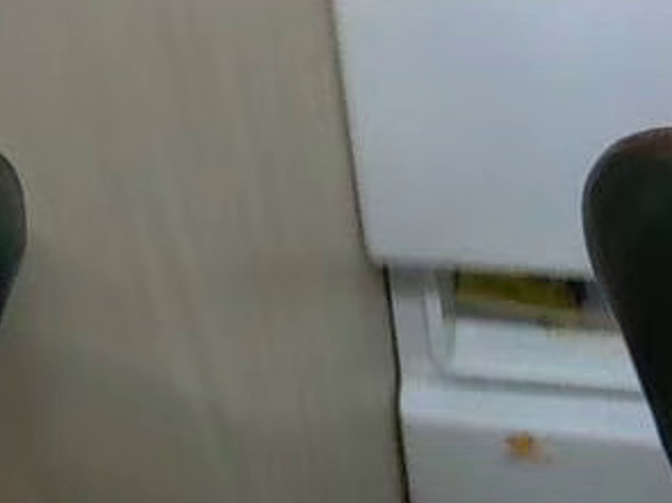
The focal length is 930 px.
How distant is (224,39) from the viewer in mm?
221

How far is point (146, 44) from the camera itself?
172 millimetres

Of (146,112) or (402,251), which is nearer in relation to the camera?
(146,112)

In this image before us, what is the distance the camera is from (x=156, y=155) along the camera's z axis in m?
0.18

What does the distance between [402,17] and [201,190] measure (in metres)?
0.15

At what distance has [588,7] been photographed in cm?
31.1

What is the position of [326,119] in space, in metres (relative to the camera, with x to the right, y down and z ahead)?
(-0.004, -0.047, 0.329)

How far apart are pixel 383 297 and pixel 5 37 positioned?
0.36m

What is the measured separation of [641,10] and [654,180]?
0.24 m

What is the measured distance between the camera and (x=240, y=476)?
241 mm

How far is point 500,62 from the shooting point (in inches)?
13.06

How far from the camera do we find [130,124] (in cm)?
16.5

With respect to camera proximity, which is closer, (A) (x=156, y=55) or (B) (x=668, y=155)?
(B) (x=668, y=155)

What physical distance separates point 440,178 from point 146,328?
219 millimetres

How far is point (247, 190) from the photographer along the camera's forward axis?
24.3 centimetres

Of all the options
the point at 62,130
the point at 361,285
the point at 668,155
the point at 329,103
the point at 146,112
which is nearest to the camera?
the point at 668,155

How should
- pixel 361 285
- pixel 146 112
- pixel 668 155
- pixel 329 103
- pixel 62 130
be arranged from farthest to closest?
1. pixel 361 285
2. pixel 329 103
3. pixel 146 112
4. pixel 62 130
5. pixel 668 155

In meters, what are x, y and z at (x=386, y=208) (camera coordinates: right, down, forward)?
(0.020, -0.018, 0.390)

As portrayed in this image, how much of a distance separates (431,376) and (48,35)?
16.21 inches

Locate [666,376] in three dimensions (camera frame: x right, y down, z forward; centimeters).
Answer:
(2.9, 1.1, 8.8)

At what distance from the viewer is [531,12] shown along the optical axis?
31.6cm

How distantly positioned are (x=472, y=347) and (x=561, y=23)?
23.4cm
